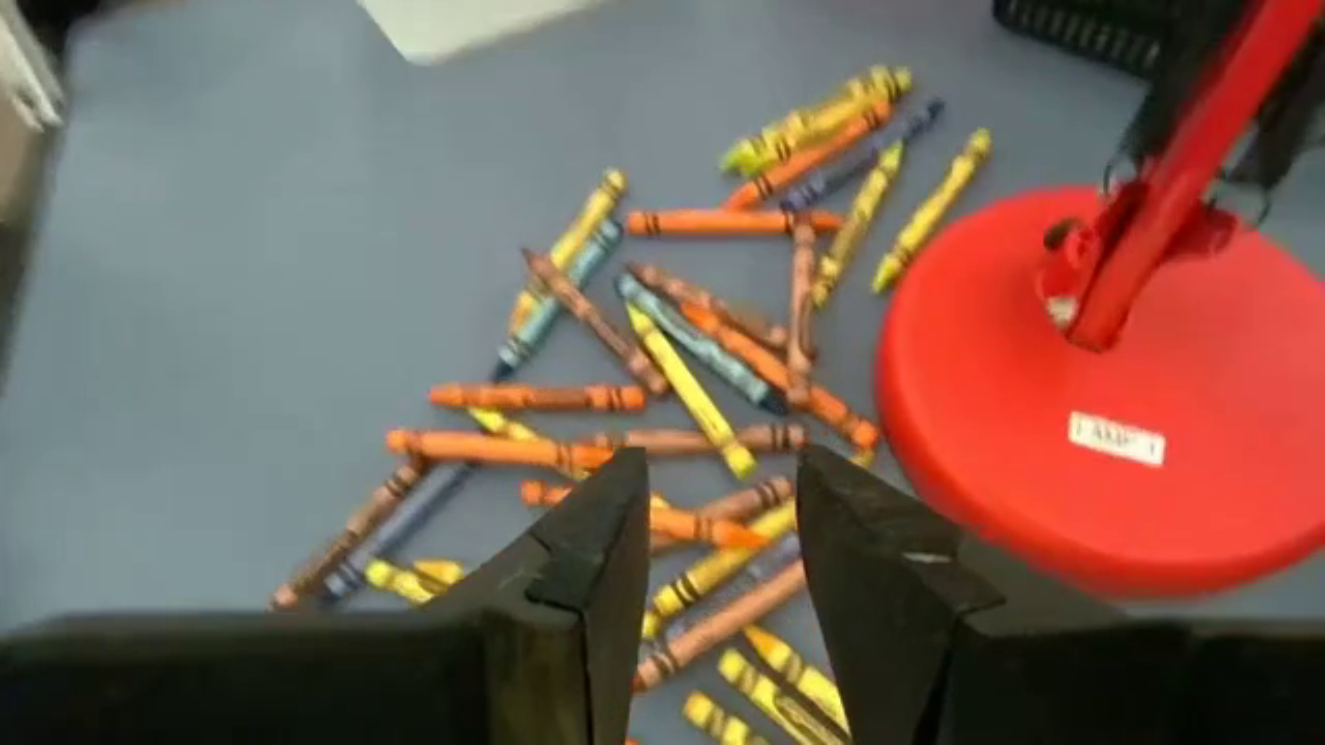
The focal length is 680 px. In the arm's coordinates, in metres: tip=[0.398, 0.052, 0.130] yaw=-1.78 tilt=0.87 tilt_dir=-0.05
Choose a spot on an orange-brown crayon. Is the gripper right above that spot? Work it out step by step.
Orange-brown crayon: pixel (831, 410)
Where the gripper would land: (769, 609)
Error right in the image ≈ 0.027 m
Error up in the image ≈ 0.068 m
Image right, in the arm's axes = (cos(yaw), sin(yaw)) = (cos(-1.78), sin(-1.78)) = (-0.208, -0.978)
Image up, in the arm's axes = (-sin(yaw), cos(yaw)) = (0.978, -0.208)
Move = error right * image right + error up * image up = 0.027 * (-0.208, -0.978) + 0.068 * (0.978, -0.208) = (0.061, -0.041) m
New position = tip + move = (0.398, 0.052) + (0.061, -0.041) = (0.459, 0.011) m
Length of the move = sqrt(0.061^2 + (-0.041)^2) = 0.073 m
Lined up (within 0.02 m)? 0.073 >= 0.02, so no
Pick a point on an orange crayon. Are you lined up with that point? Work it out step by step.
Orange crayon: pixel (783, 174)
Where the gripper would land: (769, 609)
Error right in the image ≈ 0.019 m
Error up in the image ≈ 0.183 m
Image right, in the arm's axes = (cos(yaw), sin(yaw)) = (cos(-1.78), sin(-1.78)) = (-0.208, -0.978)
Image up, in the arm's axes = (-sin(yaw), cos(yaw)) = (0.978, -0.208)
Move = error right * image right + error up * image up = 0.019 * (-0.208, -0.978) + 0.183 * (0.978, -0.208) = (0.175, -0.057) m
New position = tip + move = (0.398, 0.052) + (0.175, -0.057) = (0.573, -0.005) m
Length of the move = sqrt(0.175^2 + (-0.057)^2) = 0.184 m
Lined up (within 0.02 m)? 0.184 >= 0.02, so no
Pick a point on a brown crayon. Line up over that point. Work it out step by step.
Brown crayon: pixel (549, 276)
Where the gripper would land: (769, 609)
Error right in the image ≈ -0.081 m
Error up in the image ≈ 0.133 m
Image right, in the arm's axes = (cos(yaw), sin(yaw)) = (cos(-1.78), sin(-1.78)) = (-0.208, -0.978)
Image up, in the arm's axes = (-sin(yaw), cos(yaw)) = (0.978, -0.208)
Move = error right * image right + error up * image up = -0.081 * (-0.208, -0.978) + 0.133 * (0.978, -0.208) = (0.147, 0.052) m
New position = tip + move = (0.398, 0.052) + (0.147, 0.052) = (0.545, 0.104) m
Length of the move = sqrt(0.147^2 + 0.052^2) = 0.156 m
Lined up to begin with (within 0.02 m)? 0.156 >= 0.02, so no
